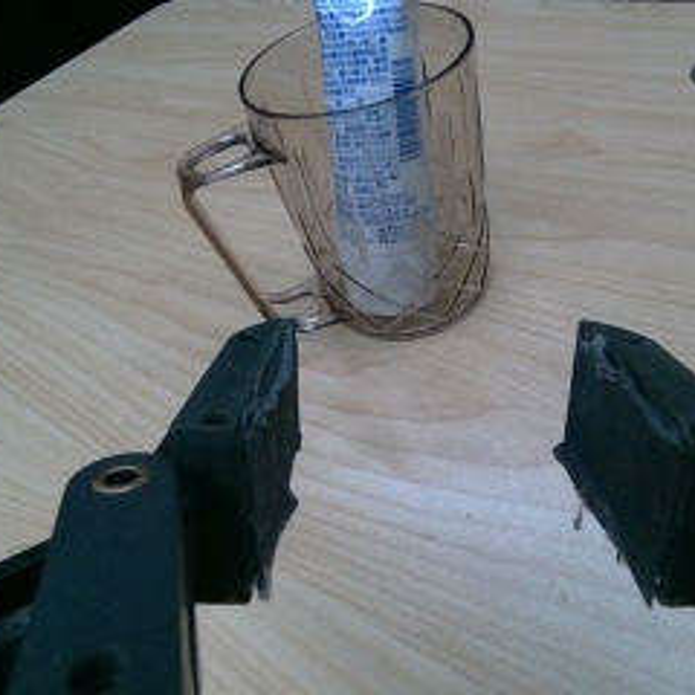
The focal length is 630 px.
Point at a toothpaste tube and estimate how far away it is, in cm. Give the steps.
Position in the image: (383, 41)
Edges: (333, 160), (422, 151)
Size in pixels = √((422 − 333)² + (160 − 151)²) = 89 px
Real size ≈ 2.7 cm
Depth = focal length × real size ÷ size in pixels = 630 × 2.7 ÷ 89 = 19.1 cm
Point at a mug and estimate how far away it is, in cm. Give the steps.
Position in the image: (395, 247)
Edges: (181, 189), (482, 167)
Size in pixels = √((482 − 181)² + (189 − 167)²) = 302 px
Real size ≈ 10.0 cm
Depth = focal length × real size ÷ size in pixels = 630 × 10.0 ÷ 302 = 20.9 cm
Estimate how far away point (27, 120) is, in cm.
50.0
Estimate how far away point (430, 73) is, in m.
0.230
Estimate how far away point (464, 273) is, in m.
0.236
